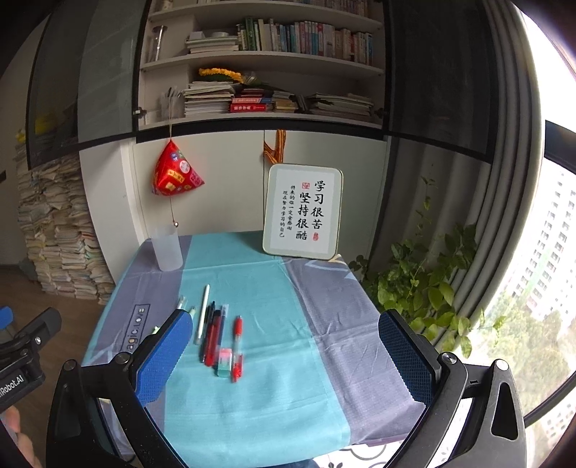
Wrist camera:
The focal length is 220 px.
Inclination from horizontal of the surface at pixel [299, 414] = 0°
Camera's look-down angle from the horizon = 27°
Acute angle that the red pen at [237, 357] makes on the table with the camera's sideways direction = 82°
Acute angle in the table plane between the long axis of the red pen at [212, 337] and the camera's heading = 6°
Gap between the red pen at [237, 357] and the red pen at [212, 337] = 1 inch
